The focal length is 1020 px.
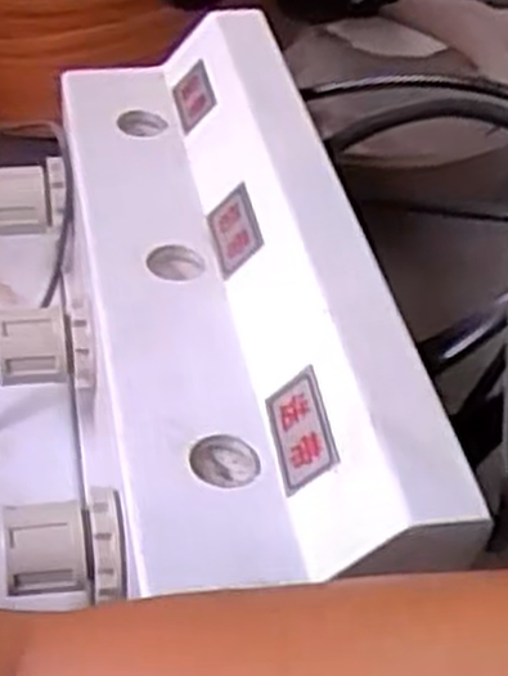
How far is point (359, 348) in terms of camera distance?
320 millimetres

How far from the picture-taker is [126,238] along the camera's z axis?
390mm

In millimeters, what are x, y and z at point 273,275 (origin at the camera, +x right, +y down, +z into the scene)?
(6, -21, 367)

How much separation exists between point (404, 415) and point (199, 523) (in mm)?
65

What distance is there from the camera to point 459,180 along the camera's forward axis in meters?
0.540

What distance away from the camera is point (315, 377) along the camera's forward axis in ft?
1.056

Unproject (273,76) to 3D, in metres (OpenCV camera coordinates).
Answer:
(0.007, -0.107, 0.446)

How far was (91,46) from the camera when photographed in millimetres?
523

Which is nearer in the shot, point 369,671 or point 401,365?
point 369,671

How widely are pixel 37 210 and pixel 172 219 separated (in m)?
0.083

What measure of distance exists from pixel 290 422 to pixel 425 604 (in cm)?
11.0

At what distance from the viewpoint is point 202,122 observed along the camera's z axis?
445mm

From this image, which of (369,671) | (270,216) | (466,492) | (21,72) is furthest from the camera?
(21,72)

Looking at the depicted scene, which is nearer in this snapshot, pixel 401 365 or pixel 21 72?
pixel 401 365

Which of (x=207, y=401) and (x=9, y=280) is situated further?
(x=9, y=280)

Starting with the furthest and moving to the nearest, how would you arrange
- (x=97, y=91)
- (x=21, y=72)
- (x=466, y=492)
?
(x=21, y=72)
(x=97, y=91)
(x=466, y=492)

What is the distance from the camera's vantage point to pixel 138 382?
0.333 metres

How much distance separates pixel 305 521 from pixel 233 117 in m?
0.201

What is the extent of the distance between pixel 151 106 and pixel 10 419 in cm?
15.4

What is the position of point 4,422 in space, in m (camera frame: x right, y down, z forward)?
(-0.105, 0.035, 0.422)

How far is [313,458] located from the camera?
30.5cm

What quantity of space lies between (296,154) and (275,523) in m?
0.164

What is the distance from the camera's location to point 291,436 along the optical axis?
31.6 centimetres
